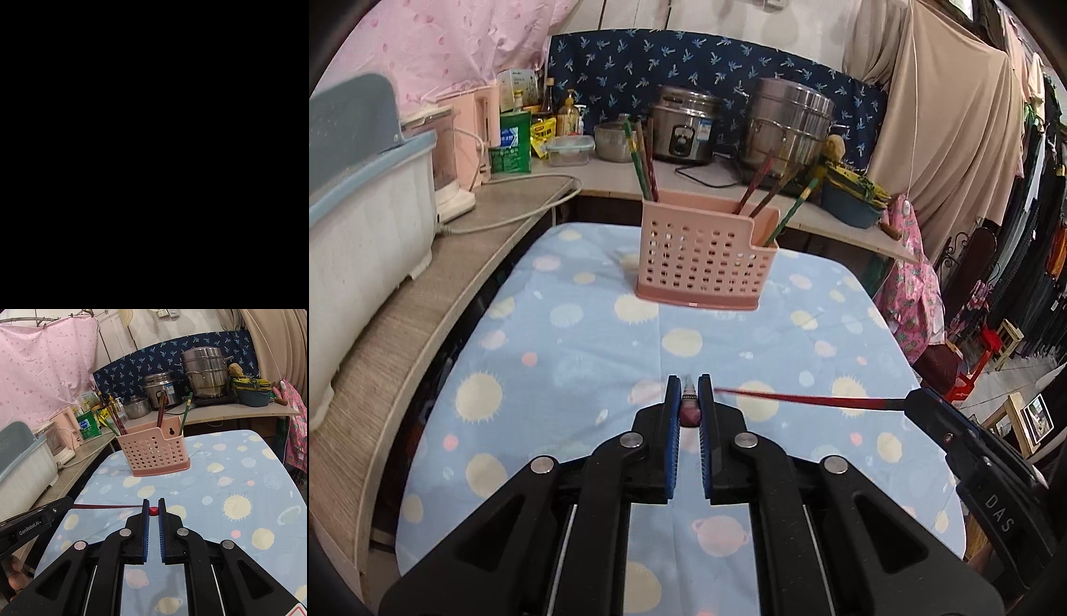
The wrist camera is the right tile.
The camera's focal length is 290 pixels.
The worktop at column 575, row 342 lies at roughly 33.5 centimetres from the camera.
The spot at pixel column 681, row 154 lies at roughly 84.7 centimetres from the camera.
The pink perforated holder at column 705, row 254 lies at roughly 36.7 centimetres from the camera.
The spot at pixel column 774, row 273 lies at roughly 52.5 centimetres from the camera.
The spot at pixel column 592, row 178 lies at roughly 67.2 centimetres from the camera.
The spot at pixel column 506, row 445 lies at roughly 22.1 centimetres from the camera.
